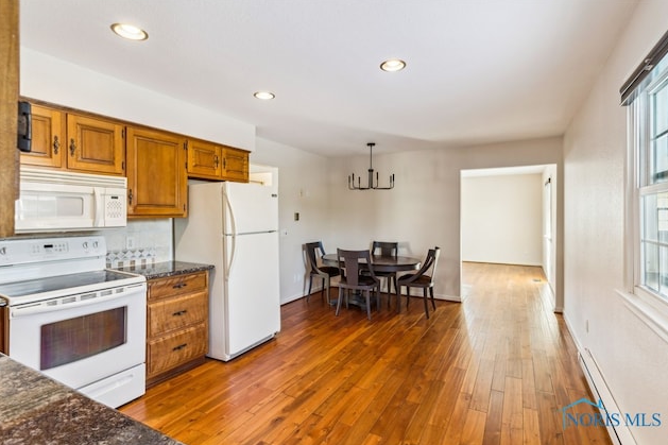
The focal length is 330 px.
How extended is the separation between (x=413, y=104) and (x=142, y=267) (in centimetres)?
287

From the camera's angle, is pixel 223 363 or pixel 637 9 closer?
pixel 637 9

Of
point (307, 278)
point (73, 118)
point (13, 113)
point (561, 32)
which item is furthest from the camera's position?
point (307, 278)

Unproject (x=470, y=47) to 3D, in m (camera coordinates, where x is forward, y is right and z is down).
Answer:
(2.03, 0.84, -1.08)

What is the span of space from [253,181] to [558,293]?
4418 millimetres

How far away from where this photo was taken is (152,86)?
265 centimetres

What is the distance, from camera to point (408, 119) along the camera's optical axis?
3.58 m

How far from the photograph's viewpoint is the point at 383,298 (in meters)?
5.30

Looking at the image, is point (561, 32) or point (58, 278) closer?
point (561, 32)

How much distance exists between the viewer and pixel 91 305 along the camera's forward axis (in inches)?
83.6

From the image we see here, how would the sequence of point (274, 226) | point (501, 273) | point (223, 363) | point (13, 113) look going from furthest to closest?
point (501, 273), point (274, 226), point (223, 363), point (13, 113)

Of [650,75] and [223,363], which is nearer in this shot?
[650,75]

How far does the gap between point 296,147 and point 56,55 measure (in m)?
3.18

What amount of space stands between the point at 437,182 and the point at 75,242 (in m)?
4.55

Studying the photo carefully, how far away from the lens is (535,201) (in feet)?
27.2

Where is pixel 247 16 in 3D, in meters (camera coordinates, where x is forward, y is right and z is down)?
(1.73, -0.45, -1.07)

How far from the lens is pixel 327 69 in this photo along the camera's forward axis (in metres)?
2.35

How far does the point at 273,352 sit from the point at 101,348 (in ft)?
4.83

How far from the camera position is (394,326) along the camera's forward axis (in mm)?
3965

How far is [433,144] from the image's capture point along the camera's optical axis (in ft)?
15.9

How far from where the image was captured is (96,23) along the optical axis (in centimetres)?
181

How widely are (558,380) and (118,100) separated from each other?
4087 millimetres

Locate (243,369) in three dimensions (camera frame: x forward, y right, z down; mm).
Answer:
(2893, -787, 1279)
